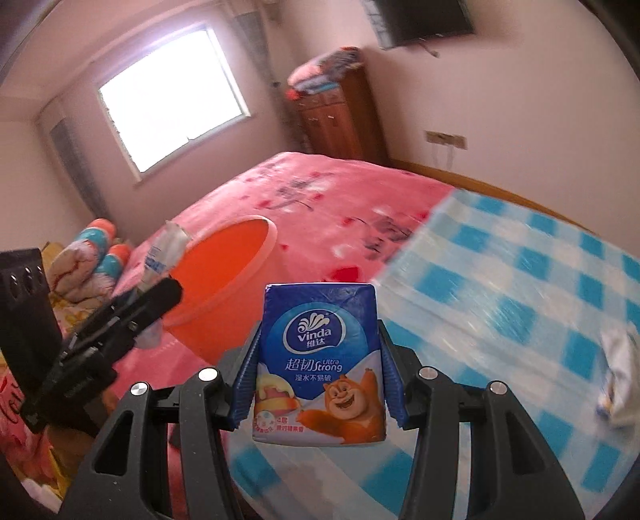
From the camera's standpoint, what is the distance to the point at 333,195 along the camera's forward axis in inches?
33.24

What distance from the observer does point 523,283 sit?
0.253m

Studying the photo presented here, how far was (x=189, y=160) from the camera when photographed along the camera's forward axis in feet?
7.120

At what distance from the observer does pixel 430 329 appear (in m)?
0.266

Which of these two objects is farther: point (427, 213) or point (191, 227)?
point (191, 227)

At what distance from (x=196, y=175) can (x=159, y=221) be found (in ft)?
2.170

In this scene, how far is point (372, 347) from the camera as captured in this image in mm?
97

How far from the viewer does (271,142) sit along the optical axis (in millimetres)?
2511

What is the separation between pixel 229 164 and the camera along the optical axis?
2.402 metres

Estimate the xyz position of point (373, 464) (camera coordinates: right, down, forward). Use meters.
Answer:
(0.050, 0.194, 0.176)

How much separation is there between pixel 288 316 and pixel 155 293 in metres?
0.084

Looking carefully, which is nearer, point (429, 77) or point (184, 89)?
point (429, 77)

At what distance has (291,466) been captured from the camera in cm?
19.4

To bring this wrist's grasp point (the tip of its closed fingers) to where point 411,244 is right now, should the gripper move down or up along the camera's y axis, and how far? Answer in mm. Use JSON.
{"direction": "up", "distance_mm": 68}

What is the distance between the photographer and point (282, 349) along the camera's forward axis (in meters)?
0.098

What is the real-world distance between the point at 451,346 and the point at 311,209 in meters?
0.677

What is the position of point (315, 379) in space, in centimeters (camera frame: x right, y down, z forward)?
(-0.3, 4.5, 9.0)

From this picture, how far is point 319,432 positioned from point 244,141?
9.260 feet

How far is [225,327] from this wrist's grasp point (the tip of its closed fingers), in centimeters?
15.7

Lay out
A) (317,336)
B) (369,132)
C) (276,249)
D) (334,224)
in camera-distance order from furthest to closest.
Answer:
1. (369,132)
2. (334,224)
3. (276,249)
4. (317,336)

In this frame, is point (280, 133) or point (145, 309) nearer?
point (145, 309)

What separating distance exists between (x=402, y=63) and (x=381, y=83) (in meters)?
0.308

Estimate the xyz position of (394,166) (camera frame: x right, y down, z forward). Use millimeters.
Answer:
(653, -896, 2053)

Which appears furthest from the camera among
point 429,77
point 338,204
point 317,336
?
point 429,77

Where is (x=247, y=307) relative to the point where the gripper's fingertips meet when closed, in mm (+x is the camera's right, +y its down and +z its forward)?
(-81, 9, 122)

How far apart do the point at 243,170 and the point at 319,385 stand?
2.796 metres

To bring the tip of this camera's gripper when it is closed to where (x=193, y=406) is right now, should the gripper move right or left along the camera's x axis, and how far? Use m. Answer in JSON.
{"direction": "left", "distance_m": 0.041}
